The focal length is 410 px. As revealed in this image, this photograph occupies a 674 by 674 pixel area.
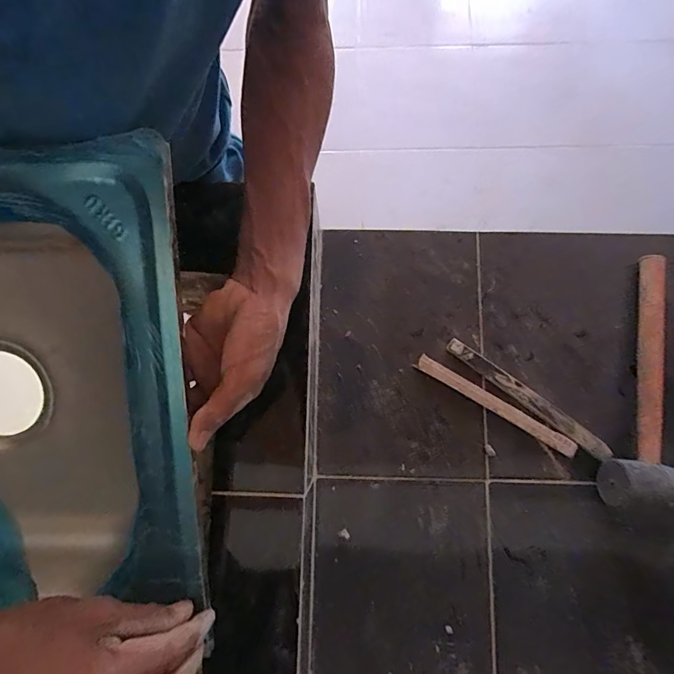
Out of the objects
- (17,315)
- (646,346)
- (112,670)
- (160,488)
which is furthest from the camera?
(646,346)

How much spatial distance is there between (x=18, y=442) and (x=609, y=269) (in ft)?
2.321

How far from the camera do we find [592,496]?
454 millimetres

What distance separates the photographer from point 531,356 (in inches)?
19.56

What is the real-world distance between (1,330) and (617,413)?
66.6 centimetres

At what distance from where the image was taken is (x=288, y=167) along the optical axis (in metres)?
0.336

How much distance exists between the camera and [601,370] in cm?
48.6

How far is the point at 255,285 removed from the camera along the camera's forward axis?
0.332m

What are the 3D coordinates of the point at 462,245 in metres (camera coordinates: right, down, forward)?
(0.159, -0.115, 0.521)

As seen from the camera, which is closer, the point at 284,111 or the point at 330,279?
the point at 284,111

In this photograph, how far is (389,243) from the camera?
513 mm

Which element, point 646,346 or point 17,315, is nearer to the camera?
point 17,315

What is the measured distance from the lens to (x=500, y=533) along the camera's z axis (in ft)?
1.503

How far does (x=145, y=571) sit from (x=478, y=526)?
0.337 metres

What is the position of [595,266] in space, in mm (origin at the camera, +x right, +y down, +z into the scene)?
(322, -88, 515)

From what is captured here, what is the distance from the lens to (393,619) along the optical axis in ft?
1.464

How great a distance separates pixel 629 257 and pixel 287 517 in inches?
19.50

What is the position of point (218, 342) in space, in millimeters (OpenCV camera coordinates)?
(-98, 5, 340)

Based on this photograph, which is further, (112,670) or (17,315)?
(17,315)

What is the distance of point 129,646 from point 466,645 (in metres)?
0.348

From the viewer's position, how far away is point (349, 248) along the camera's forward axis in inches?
20.26

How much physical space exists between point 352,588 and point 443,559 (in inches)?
4.12

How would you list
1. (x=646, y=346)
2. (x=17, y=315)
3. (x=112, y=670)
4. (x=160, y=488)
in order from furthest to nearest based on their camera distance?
(x=646, y=346), (x=17, y=315), (x=160, y=488), (x=112, y=670)
